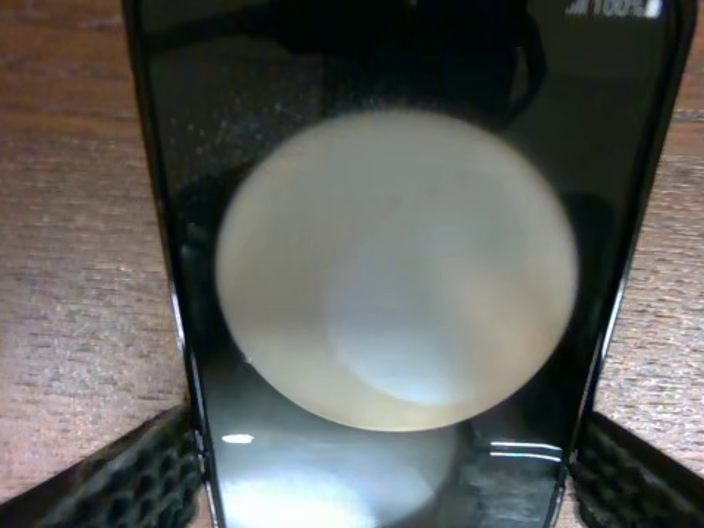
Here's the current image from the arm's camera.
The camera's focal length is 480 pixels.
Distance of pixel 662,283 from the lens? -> roughly 3.1 in
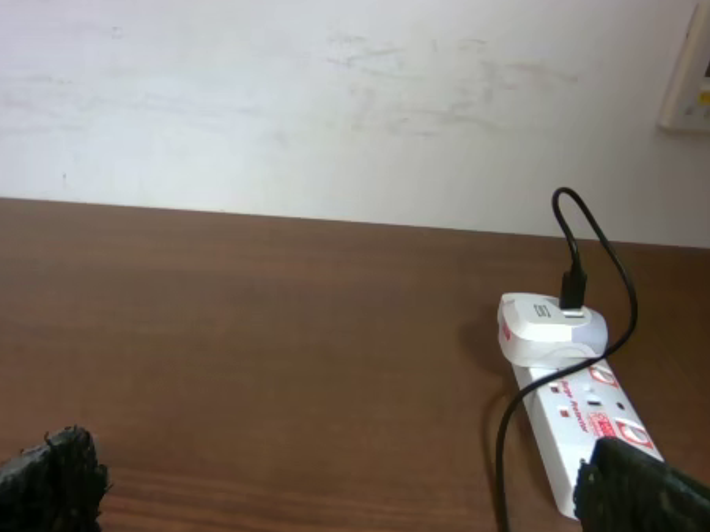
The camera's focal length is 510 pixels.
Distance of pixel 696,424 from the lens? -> roughly 14.0 in
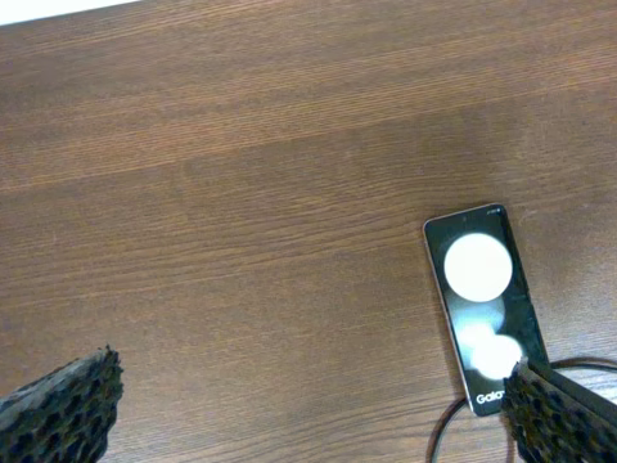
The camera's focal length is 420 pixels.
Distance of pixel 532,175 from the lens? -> roughly 13.8 in
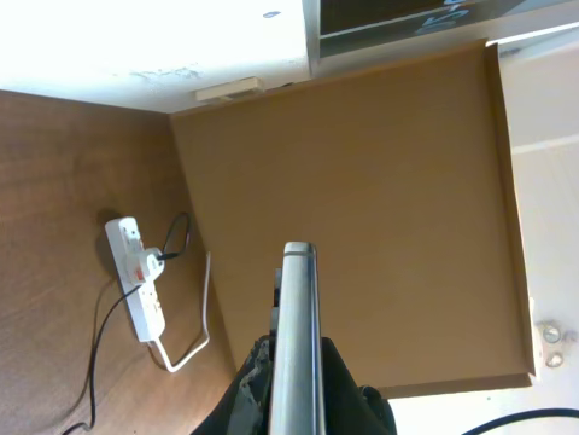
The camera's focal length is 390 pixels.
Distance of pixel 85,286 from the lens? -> roughly 21.4 in
